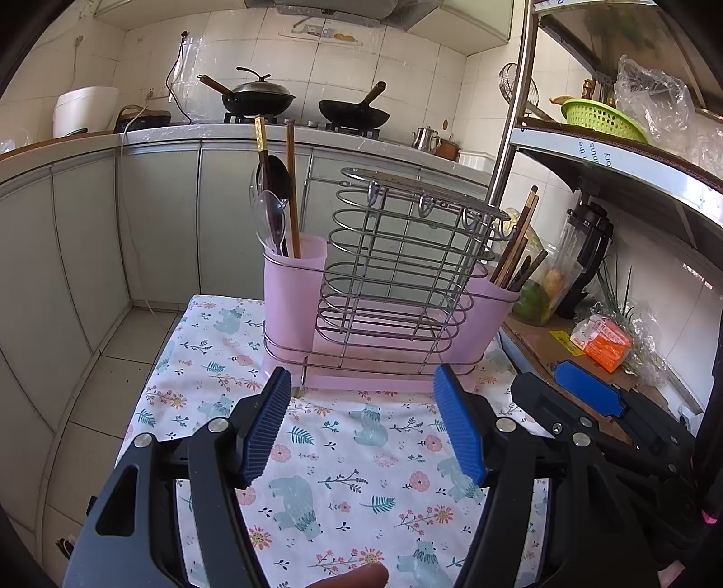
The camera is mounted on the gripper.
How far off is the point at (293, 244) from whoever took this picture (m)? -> ~0.264 m.
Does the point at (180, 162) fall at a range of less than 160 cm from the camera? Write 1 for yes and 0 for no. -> 1
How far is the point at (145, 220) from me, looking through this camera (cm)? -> ~78.3 cm.
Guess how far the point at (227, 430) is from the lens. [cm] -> ~7.3 cm.
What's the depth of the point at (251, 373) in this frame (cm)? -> ~30.5 cm.
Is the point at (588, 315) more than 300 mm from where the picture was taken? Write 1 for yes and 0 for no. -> 1
